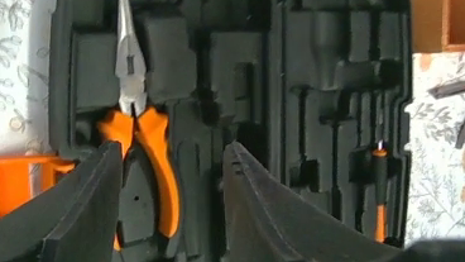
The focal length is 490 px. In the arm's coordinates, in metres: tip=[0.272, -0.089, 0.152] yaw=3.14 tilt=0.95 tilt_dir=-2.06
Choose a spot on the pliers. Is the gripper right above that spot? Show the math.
Pliers: pixel (138, 123)
Going straight down, the gripper lands at: (46, 112)
Offset right in the picture ≈ 0.053 m
Offset up in the picture ≈ -0.010 m
Picture right, in the arm's axes = (cos(yaw), sin(yaw)) = (cos(3.14), sin(3.14)) = (-1.000, 0.002)
Picture up, in the arm's axes = (-sin(yaw), cos(yaw)) = (-0.002, -1.000)
Move = offset right * picture right + offset up * picture up = 0.053 * (-1.000, 0.002) + (-0.010) * (-0.002, -1.000) = (-0.053, 0.010) m
Target = tip + move = (0.272, -0.089) + (-0.053, 0.010) = (0.219, -0.079) m
Distance to move = sqrt((-0.053)^2 + 0.010^2) = 0.054 m
Lined up (within 0.02 m)? 0.054 >= 0.02, so no
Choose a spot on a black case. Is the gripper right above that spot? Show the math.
Black case: pixel (284, 66)
Going straight down, the gripper lands at: (46, 112)
Offset right in the picture ≈ 0.159 m
Offset up in the picture ≈ 0.020 m
Picture right, in the arm's axes = (cos(yaw), sin(yaw)) = (cos(3.14), sin(3.14)) = (-1.000, 0.002)
Picture up, in the arm's axes = (-sin(yaw), cos(yaw)) = (-0.002, -1.000)
Move = offset right * picture right + offset up * picture up = 0.159 * (-1.000, 0.002) + 0.020 * (-0.002, -1.000) = (-0.159, -0.020) m
Target = tip + move = (0.272, -0.089) + (-0.159, -0.020) = (0.113, -0.109) m
Distance to move = sqrt((-0.159)^2 + (-0.020)^2) = 0.160 m
Lined up (within 0.02 m)? 0.160 >= 0.02, so no
